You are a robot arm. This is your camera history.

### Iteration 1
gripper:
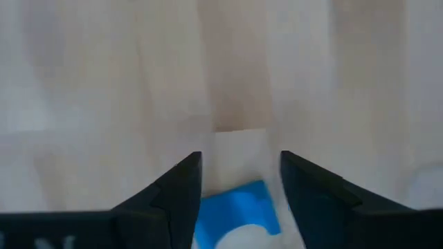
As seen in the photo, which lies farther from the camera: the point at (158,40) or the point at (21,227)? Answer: The point at (158,40).
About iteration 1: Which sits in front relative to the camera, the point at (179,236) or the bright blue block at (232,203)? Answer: The point at (179,236).
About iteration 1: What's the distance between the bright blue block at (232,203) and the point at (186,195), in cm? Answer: Around 12.3 centimetres.

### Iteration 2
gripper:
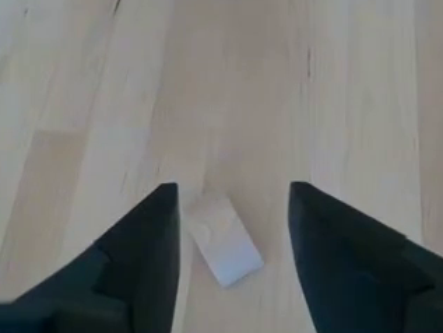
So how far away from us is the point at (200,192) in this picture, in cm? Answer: Around 32.2 centimetres.
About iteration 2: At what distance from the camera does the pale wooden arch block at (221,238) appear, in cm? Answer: Around 28.2 centimetres.
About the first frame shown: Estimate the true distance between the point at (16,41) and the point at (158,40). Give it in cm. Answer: Around 12.7 centimetres.

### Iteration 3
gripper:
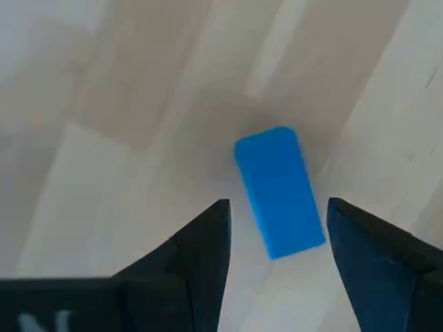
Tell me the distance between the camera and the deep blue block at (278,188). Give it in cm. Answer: Around 14.5 centimetres.
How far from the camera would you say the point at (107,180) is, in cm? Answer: Around 18.2 centimetres.
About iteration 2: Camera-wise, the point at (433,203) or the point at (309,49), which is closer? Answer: The point at (433,203).

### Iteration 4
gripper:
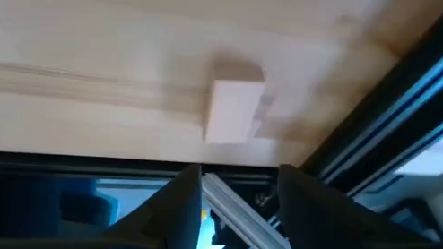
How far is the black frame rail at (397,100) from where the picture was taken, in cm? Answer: Around 19.6 centimetres.
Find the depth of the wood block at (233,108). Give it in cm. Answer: Around 20.1 centimetres.
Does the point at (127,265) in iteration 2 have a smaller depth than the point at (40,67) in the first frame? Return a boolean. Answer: True
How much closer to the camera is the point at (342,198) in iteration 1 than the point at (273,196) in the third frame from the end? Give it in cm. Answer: 25.1 centimetres.
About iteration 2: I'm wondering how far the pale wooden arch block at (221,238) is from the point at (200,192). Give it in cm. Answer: Around 5.0 centimetres.
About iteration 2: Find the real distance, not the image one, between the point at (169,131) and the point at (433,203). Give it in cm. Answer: Around 18.6 centimetres.
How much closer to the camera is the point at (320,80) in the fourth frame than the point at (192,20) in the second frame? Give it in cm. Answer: 16.9 centimetres.
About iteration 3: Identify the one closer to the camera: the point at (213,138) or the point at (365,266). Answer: The point at (365,266).
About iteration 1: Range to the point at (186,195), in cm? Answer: Around 7.1 centimetres.
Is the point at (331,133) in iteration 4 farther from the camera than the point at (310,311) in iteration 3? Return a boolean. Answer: True
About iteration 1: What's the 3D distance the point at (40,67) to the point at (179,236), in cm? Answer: Around 21.0 centimetres.
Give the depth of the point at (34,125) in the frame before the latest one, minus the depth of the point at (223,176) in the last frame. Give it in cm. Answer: -9.6 centimetres.
